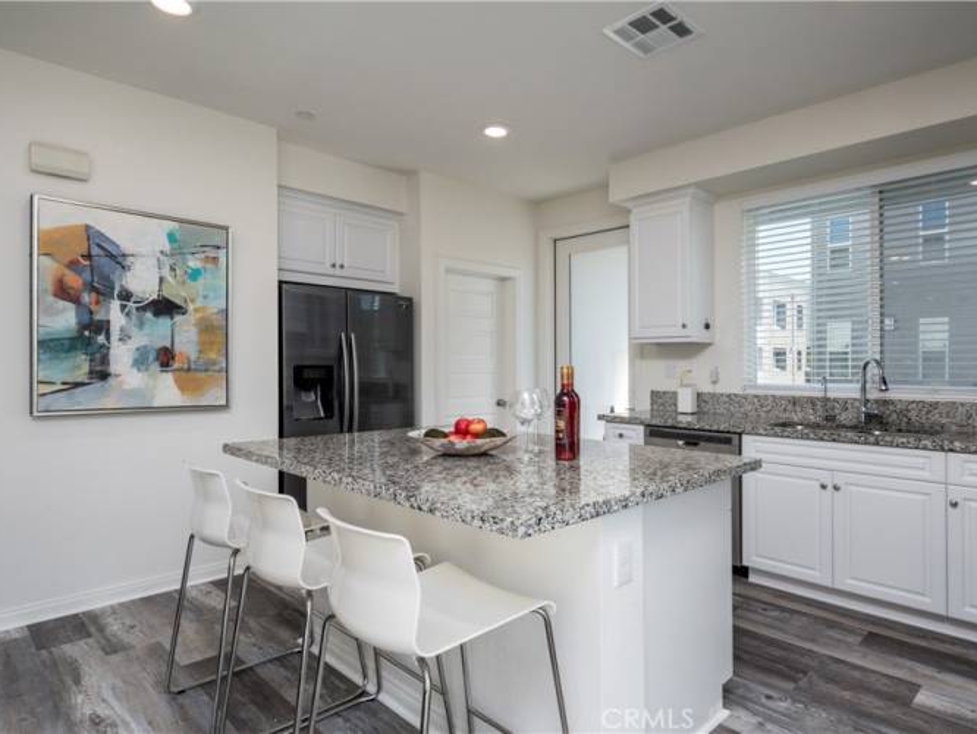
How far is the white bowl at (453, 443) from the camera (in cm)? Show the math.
Endpoints: (407, 436), (512, 437)
Actual span ≈ 34.9 cm
Apparent span = √((512 − 407)² + (437 − 436)²) = 105 px
Focal length ≈ 620 px
Distance from the camera = focal length × actual span ÷ apparent span = 620 × 34.9 ÷ 105 = 206.1 cm
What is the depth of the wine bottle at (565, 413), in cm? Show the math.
Endpoints: (567, 364), (567, 461)
Actual span ≈ 30.1 cm
Apparent span = 461 − 364 = 97 px
Distance from the camera = focal length × actual span ÷ apparent span = 620 × 30.1 ÷ 97 = 192.4 cm
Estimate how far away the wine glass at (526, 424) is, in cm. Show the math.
Endpoints: (530, 388), (525, 450)
Actual span ≈ 20.5 cm
Apparent span = √((530 − 525)² + (450 − 388)²) = 62 px
Distance from the camera = focal length × actual span ÷ apparent span = 620 × 20.5 ÷ 62 = 205.0 cm
